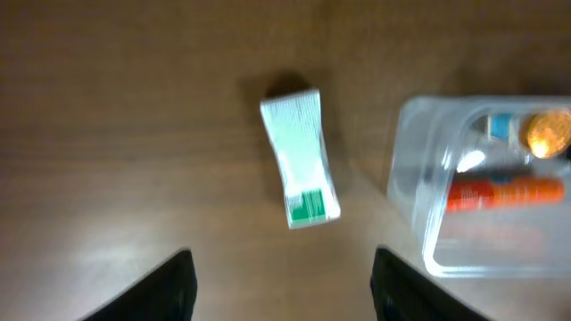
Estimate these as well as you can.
> left or right to line up w/ the orange tube at pixel column 476, row 194? Tell me briefly.
Hmm, right.
> find the forward offset of the container at pixel column 498, row 242 from the fingertips along the tool axis
Round it. Tell me briefly.
19 centimeters.
> sideways offset the container at pixel column 498, row 242 vs gripper
Round it. Tell me briefly.
Estimate: 25 centimeters right.
> Estimate the distance between the camera and the orange tube at pixel column 476, row 194. Round it. Tell me briefly.
Around 28 centimeters.
